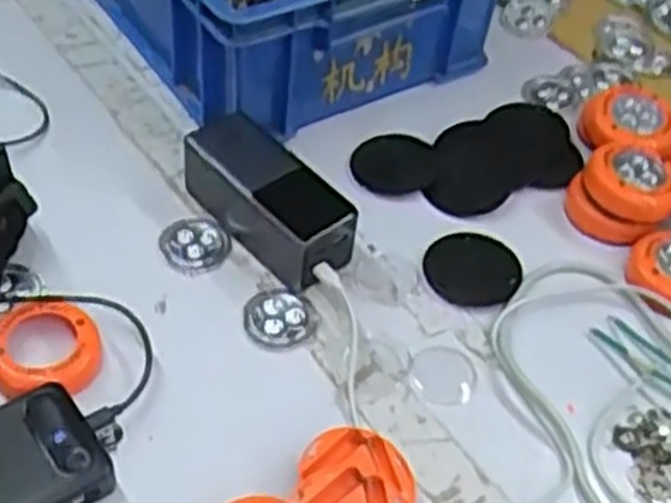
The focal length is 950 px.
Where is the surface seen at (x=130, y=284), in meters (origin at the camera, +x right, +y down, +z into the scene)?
(-0.138, 0.022, 0.638)

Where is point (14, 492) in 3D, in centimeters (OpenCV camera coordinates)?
(-16.8, 12.7, 49.7)

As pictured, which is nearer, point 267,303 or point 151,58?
point 267,303

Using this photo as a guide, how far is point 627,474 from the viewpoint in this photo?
1.859ft

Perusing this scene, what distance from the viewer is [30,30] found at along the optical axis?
82.4cm

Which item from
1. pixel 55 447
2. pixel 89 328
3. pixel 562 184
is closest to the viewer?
pixel 55 447

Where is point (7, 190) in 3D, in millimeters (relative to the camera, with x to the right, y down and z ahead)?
(-210, -39, 607)

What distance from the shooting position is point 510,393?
59.6cm

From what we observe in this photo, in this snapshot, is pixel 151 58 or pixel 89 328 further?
pixel 151 58

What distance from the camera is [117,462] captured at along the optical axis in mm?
542

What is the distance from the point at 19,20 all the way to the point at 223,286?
1.183 feet

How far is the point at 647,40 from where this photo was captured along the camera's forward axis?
882 millimetres

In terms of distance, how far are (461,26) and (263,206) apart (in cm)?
27.4

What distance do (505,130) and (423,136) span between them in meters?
0.070

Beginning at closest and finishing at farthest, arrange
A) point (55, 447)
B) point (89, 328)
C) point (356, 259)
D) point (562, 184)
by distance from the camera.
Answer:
point (55, 447)
point (89, 328)
point (356, 259)
point (562, 184)

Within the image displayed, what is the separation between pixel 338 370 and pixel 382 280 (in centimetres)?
8.5

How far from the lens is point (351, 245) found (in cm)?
64.4

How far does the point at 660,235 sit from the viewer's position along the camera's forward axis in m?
0.678

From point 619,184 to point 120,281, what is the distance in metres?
0.356

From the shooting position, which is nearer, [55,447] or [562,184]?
[55,447]

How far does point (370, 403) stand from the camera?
0.584 m

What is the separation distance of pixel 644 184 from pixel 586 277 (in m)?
0.084

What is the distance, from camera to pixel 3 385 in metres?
0.549
